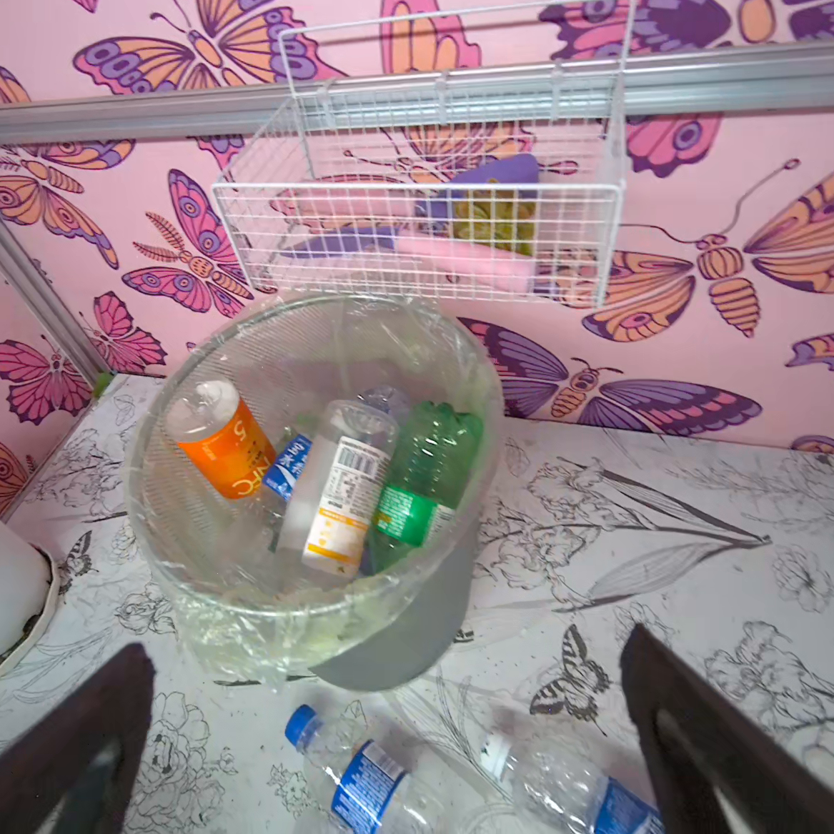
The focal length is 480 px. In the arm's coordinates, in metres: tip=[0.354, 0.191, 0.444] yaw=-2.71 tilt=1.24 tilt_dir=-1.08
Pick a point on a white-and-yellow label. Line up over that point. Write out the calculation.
White-and-yellow label: at (342, 489)
Spot straight below the gripper: below the picture
Offset right in the picture: about -0.059 m
Offset up in the picture: about 0.156 m
Picture right, in the arm's axes = (cos(yaw), sin(yaw)) = (cos(-2.71), sin(-2.71)) = (-0.908, -0.418)
Picture up, in the arm's axes = (-sin(yaw), cos(yaw)) = (0.418, -0.908)
Move = offset right * picture right + offset up * picture up = -0.059 * (-0.908, -0.418) + 0.156 * (0.418, -0.908) = (0.119, -0.117) m
Goal = tip + move = (0.354, 0.191) + (0.119, -0.117) = (0.473, 0.074) m
Length of the move = sqrt(0.119^2 + (-0.117)^2) = 0.167 m
Lined up before the move (within 0.02 m)? 0.167 >= 0.02, so no
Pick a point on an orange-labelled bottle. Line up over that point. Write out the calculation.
Orange-labelled bottle: at (222, 450)
Spot straight below the gripper: below the picture
Offset right in the picture: about -0.153 m
Offset up in the picture: about 0.195 m
Picture right, in the arm's axes = (cos(yaw), sin(yaw)) = (cos(-2.71), sin(-2.71)) = (-0.908, -0.418)
Picture up, in the arm's axes = (-sin(yaw), cos(yaw)) = (0.418, -0.908)
Move = offset right * picture right + offset up * picture up = -0.153 * (-0.908, -0.418) + 0.195 * (0.418, -0.908) = (0.220, -0.113) m
Goal = tip + move = (0.354, 0.191) + (0.220, -0.113) = (0.574, 0.078) m
Length of the move = sqrt(0.220^2 + (-0.113)^2) = 0.247 m
Lined up before the move (within 0.02 m)? 0.247 >= 0.02, so no
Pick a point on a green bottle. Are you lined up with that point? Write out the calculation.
Green bottle: at (425, 474)
Spot straight below the gripper: below the picture
Offset right in the picture: about -0.004 m
Offset up in the picture: about 0.173 m
Picture right, in the arm's axes = (cos(yaw), sin(yaw)) = (cos(-2.71), sin(-2.71)) = (-0.908, -0.418)
Picture up, in the arm's axes = (-sin(yaw), cos(yaw)) = (0.418, -0.908)
Move = offset right * picture right + offset up * picture up = -0.004 * (-0.908, -0.418) + 0.173 * (0.418, -0.908) = (0.076, -0.155) m
Goal = tip + move = (0.354, 0.191) + (0.076, -0.155) = (0.430, 0.036) m
Length of the move = sqrt(0.076^2 + (-0.155)^2) = 0.173 m
Lined up (within 0.02 m)? 0.173 >= 0.02, so no
